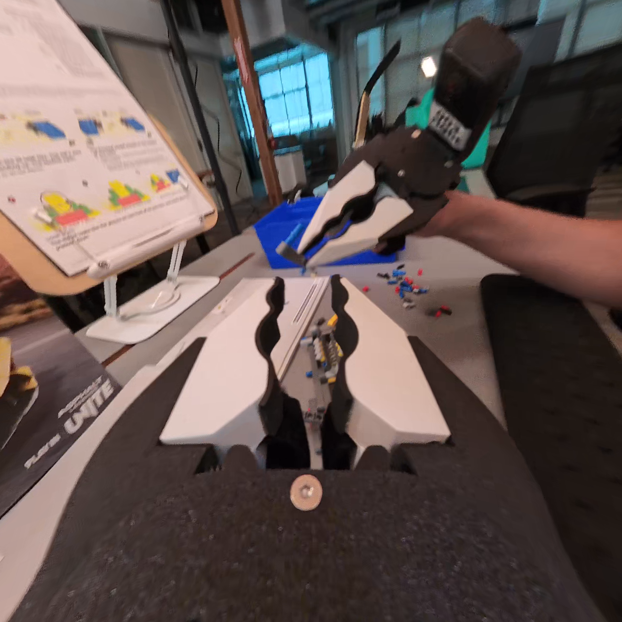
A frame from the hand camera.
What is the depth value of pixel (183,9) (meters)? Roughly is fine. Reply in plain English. Pixel (183,9) sits 4.10 m from the camera.
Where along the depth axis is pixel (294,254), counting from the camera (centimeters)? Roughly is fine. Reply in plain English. Relative to the camera, pixel (294,254) sits at a depth of 19 cm.
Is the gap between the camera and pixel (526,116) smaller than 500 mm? No.
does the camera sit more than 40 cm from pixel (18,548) No.
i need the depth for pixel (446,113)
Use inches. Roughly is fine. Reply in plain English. From the lens, pixel (446,113) is about 8 in away.
